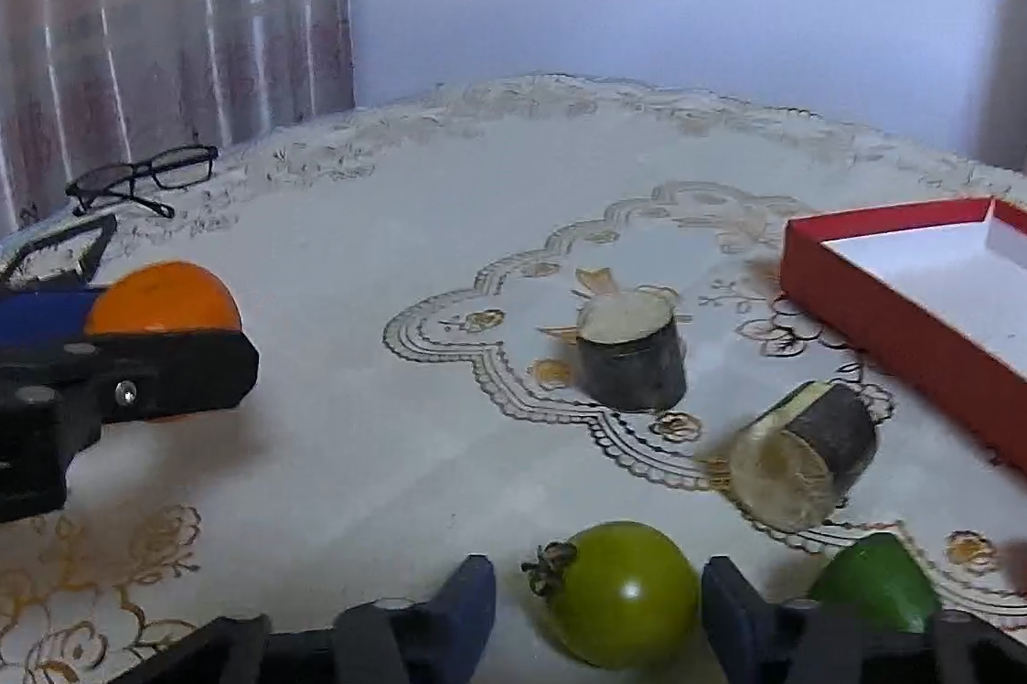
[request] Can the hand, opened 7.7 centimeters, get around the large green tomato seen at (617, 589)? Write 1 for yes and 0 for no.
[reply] 1
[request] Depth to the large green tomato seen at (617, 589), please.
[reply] approximately 13.9 centimeters
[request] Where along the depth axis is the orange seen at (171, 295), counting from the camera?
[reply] approximately 14.1 centimeters
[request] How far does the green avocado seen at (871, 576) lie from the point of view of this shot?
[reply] approximately 14.3 centimeters
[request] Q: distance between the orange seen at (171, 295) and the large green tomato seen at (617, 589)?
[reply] approximately 12.5 centimeters
